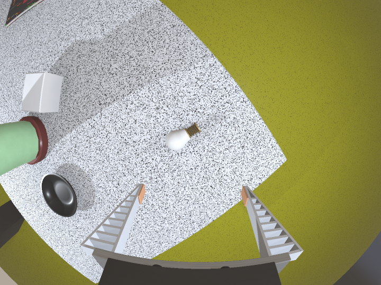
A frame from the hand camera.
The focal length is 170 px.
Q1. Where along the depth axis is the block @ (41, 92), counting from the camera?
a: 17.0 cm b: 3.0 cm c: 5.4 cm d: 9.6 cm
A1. a

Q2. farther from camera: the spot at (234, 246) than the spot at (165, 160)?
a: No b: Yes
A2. b

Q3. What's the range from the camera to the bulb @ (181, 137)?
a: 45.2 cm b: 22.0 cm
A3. b

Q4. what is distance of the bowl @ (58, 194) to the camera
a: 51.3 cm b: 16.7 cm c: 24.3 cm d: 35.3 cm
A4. c

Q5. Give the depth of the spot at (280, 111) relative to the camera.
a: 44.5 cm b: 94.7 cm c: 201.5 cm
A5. b

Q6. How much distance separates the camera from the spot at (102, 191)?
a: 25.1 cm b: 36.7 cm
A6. a

